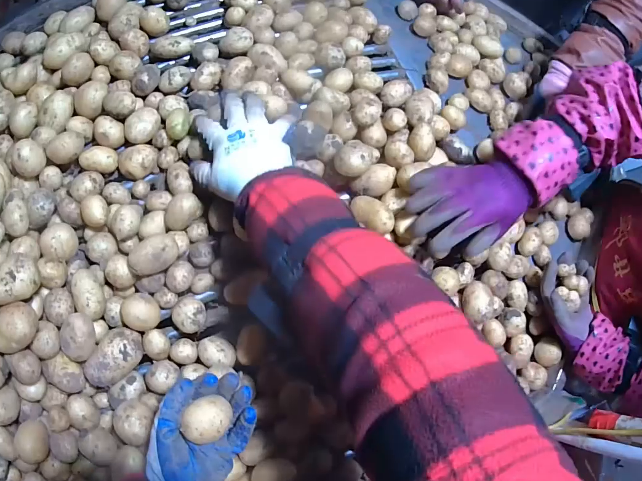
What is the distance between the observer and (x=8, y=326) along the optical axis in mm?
293

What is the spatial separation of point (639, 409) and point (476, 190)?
443 millimetres

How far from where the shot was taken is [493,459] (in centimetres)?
14.3

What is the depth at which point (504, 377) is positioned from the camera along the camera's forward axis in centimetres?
18.6

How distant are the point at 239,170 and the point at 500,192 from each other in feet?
0.982

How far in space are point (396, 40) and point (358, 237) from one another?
1.718ft

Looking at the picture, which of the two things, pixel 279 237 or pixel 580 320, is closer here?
pixel 279 237

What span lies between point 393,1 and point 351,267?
651mm

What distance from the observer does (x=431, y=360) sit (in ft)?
0.642

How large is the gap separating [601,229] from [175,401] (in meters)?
0.766

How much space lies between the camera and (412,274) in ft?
0.820

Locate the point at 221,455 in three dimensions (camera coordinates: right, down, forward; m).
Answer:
(-0.107, 0.225, 0.345)

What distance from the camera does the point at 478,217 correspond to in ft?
1.379

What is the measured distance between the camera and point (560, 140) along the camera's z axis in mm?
397

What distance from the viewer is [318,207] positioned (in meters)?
0.313

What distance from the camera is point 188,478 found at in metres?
0.302

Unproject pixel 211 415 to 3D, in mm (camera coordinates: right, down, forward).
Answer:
(-107, 167, 328)

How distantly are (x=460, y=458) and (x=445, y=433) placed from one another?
16 mm

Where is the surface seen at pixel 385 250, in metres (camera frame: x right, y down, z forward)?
(0.047, 0.006, 0.274)
